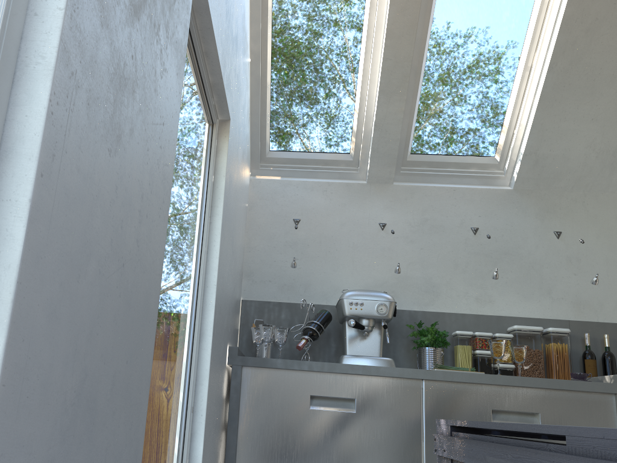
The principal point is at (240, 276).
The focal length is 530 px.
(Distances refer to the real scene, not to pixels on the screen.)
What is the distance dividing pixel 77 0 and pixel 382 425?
249 centimetres

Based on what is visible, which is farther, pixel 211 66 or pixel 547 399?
pixel 547 399

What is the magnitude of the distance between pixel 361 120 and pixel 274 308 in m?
1.42

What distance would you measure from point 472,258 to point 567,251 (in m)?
0.61

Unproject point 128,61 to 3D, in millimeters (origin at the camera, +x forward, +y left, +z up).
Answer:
(1012, 217, 413)

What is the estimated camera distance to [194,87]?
6.67ft

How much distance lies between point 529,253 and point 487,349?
2.52ft

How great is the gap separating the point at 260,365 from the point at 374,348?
76 cm

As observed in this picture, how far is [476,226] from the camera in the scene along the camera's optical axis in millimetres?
3533

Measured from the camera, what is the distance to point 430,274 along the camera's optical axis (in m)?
3.48

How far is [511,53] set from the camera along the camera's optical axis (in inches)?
129

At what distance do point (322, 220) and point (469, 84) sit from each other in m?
1.28

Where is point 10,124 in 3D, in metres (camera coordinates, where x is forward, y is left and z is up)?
(0.70, 0.31, 0.20)

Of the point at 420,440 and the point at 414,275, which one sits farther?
the point at 414,275

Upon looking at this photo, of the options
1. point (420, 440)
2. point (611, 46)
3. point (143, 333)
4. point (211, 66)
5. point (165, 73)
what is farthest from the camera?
point (611, 46)

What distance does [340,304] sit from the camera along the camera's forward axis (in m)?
3.14

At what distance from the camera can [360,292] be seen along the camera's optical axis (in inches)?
122

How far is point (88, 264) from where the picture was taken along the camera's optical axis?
866mm

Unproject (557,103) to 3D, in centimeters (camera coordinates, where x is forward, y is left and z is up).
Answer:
(326, -195, 107)

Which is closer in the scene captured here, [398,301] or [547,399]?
[547,399]

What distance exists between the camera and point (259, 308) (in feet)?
11.5

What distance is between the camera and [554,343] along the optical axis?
10.4 feet

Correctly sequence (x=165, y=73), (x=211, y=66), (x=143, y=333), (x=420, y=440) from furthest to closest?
(x=420, y=440)
(x=211, y=66)
(x=165, y=73)
(x=143, y=333)
